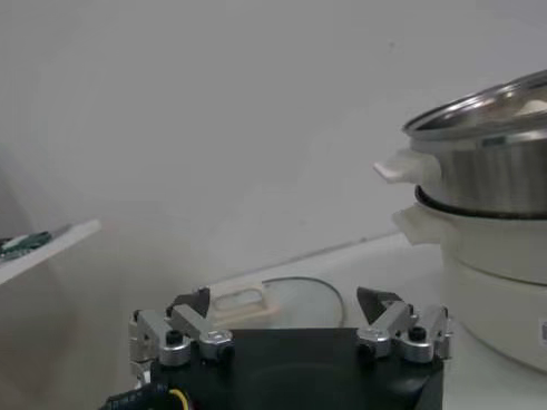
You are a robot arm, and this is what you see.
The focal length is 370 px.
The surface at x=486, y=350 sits 13.9 inches from the camera.
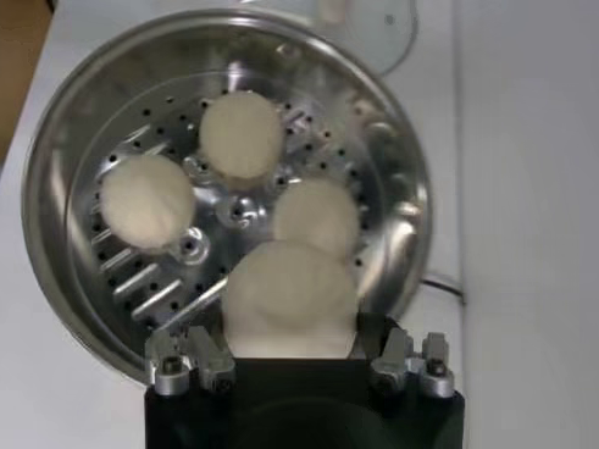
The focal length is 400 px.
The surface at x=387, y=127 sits 12.8 inches from the camera.
